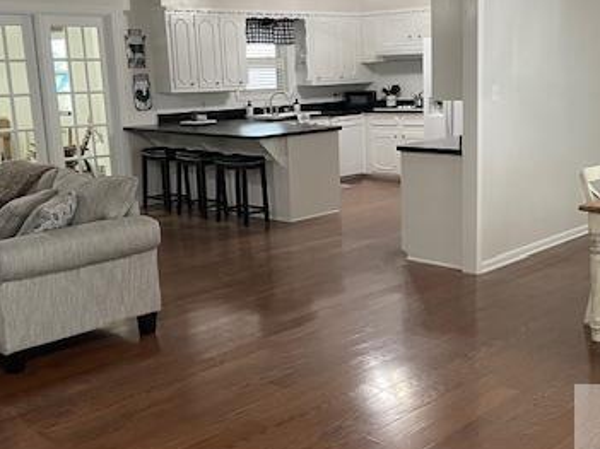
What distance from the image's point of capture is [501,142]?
5.51 meters

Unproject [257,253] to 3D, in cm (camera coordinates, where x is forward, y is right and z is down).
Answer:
(642, -32, 23)

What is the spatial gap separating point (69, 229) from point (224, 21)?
5.34 m

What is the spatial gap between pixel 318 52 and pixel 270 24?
0.71 metres

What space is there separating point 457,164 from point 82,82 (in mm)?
4224

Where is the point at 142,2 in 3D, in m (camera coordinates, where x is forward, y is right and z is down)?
(8.47, -1.56, -2.20)

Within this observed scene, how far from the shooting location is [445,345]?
417 centimetres

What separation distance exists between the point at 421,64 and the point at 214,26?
2.70 meters

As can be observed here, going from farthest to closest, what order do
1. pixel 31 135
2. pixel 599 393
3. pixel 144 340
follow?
1. pixel 31 135
2. pixel 144 340
3. pixel 599 393

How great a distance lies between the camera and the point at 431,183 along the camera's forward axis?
224 inches

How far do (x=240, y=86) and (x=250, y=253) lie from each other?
11.0 ft

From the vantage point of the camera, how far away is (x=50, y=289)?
161 inches

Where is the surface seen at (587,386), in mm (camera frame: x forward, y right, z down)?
(3605, 1271, 718)

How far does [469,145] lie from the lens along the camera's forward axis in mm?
5342

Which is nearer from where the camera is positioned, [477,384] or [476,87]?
[477,384]

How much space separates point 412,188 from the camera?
5.80m

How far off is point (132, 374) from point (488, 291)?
2273 mm

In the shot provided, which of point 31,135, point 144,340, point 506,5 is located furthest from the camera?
point 31,135

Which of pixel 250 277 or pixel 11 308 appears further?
pixel 250 277

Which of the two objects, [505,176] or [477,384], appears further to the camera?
[505,176]

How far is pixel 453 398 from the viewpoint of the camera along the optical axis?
351 cm

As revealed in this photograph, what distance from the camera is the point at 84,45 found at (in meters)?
8.18

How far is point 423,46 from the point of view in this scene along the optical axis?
9556 millimetres
